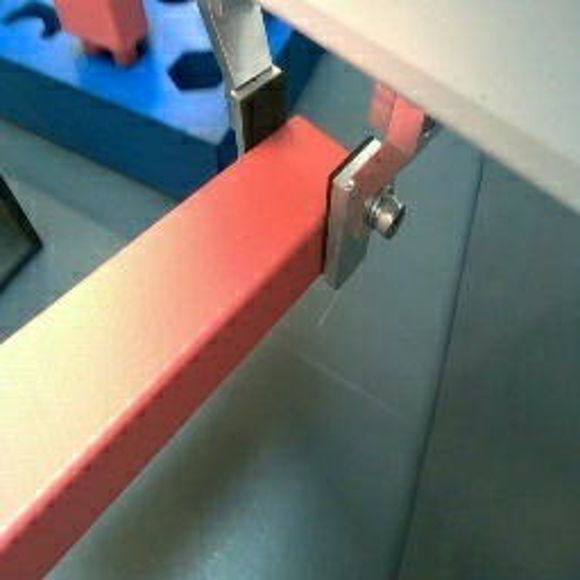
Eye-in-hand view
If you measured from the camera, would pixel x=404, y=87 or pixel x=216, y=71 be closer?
Pixel x=404, y=87 sits closer.
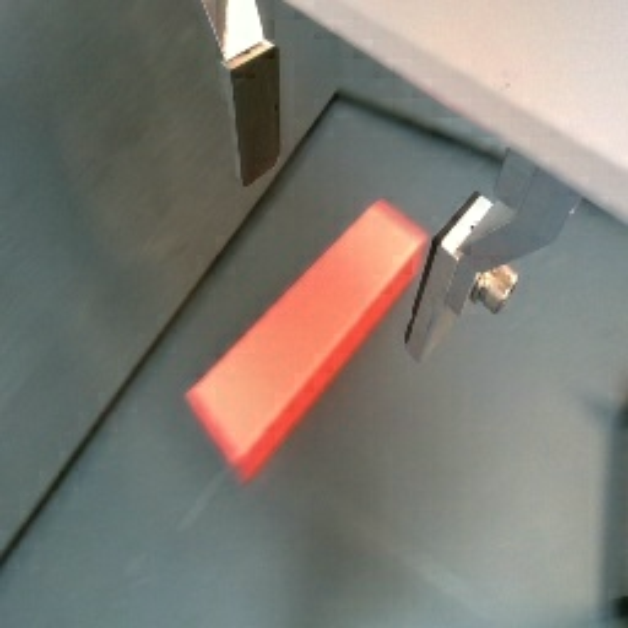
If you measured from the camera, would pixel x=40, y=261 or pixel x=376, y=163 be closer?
Pixel x=40, y=261 sits closer.
